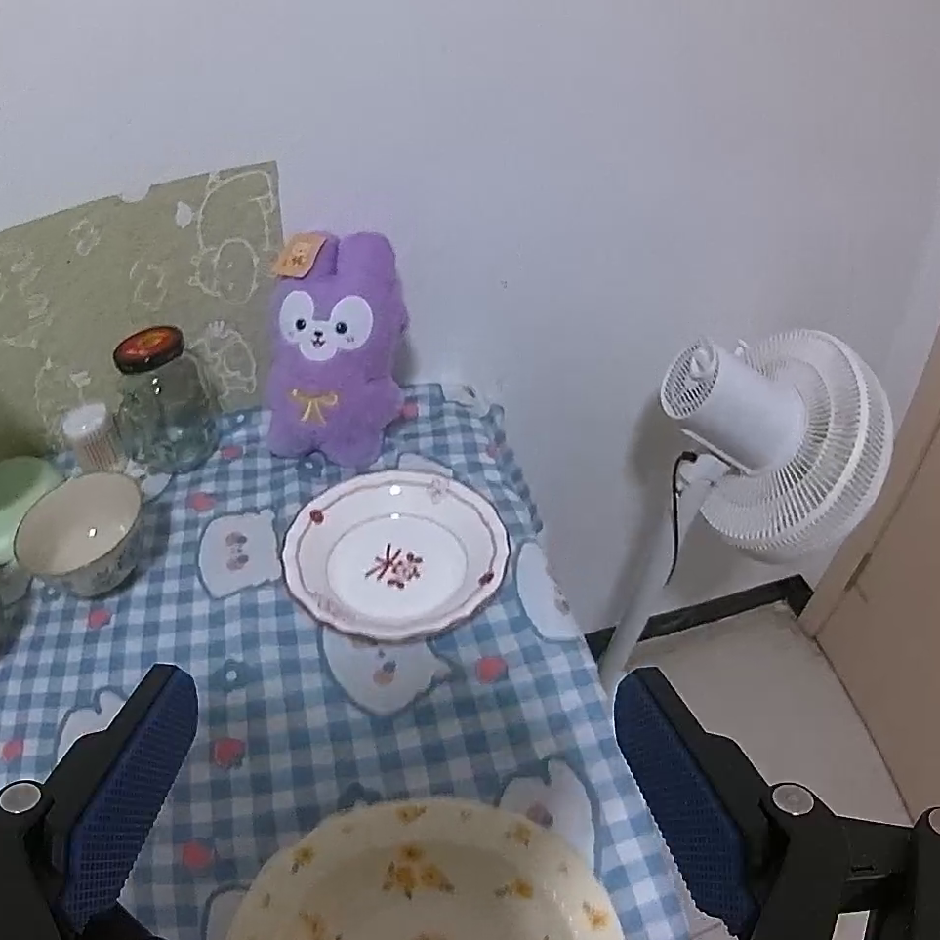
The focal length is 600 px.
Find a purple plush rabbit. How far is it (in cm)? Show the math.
Location: (341, 319)
Edges: (273, 345), (395, 352)
Apparent size = √((395 − 273)² + (352 − 345)²) = 122 px
Real size ≈ 11.5 cm
Distance = focal length × real size / apparent size = 600 × 11.5 / 122 = 56.6 cm
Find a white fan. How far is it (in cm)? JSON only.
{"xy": [791, 421], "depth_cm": 55.9}
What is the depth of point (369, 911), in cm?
28.2
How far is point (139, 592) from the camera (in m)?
0.48
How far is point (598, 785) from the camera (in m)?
0.34
